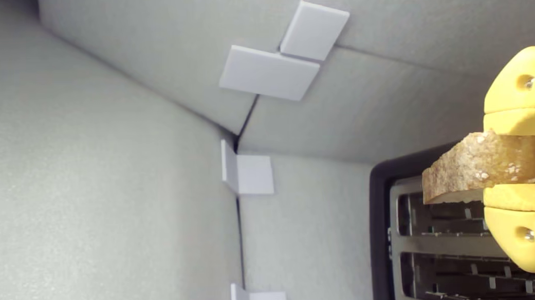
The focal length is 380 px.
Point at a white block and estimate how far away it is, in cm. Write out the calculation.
Position in the image: (317, 23)
Opposite edges: (303, 56), (325, 6)
Size in pixels = √((325 - 303)² + (56 - 6)²) = 55 px
Physical size ≈ 7.2 cm
Distance = focal length · physical size / size in pixels = 380 · 7.2 / 55 = 49.7 cm
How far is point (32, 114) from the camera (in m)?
0.363
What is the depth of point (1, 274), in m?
0.279
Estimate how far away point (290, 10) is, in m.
0.454
